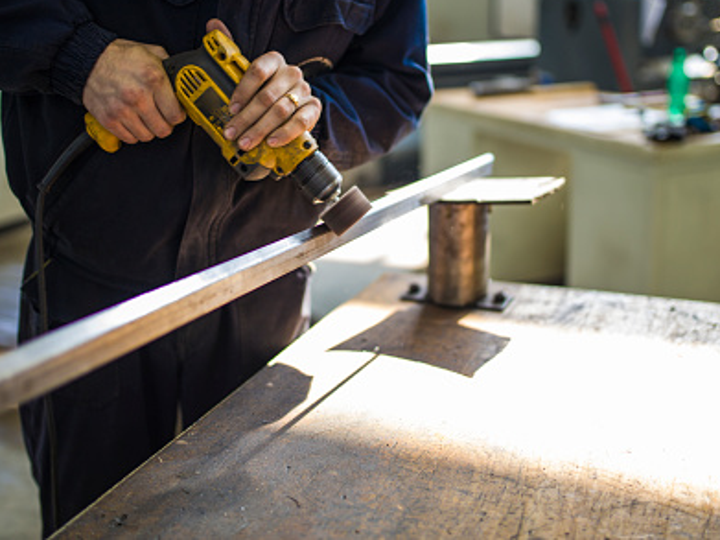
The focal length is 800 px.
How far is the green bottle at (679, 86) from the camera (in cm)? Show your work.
Endpoints: (678, 47), (678, 125)
True size ≈ 23.2 cm
Apparent size = 125 - 47 = 78 px
Distance from the camera = focal length * true size / apparent size = 800 * 23.2 / 78 = 237.9 cm
